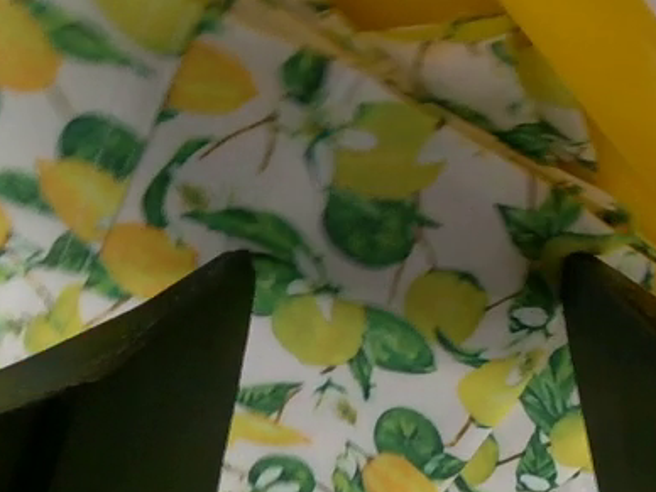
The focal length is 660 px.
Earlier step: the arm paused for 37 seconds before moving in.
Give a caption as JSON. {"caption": "Dark gripper fingers over white material with a lemon and leaf print"}
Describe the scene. White material printed with yellow and orange lemons and green leaves fills most of the view, with visible folds or overlapping edges. Two dark gripper fingers reach in from the lower left and lower right. Something plain and bright yellow is at the top right.
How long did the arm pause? The arm paused for 37 seconds.
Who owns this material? I can't tell from the photo who owns it.
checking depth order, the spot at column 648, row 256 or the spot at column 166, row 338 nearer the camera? Between the spot at column 648, row 256 and the spot at column 166, row 338, the one that comes first in depth is the spot at column 166, row 338.
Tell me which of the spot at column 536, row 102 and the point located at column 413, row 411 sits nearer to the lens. Comparing how far the spot at column 536, row 102 and the point located at column 413, row 411 are from the camera, the nearer is the spot at column 536, row 102.
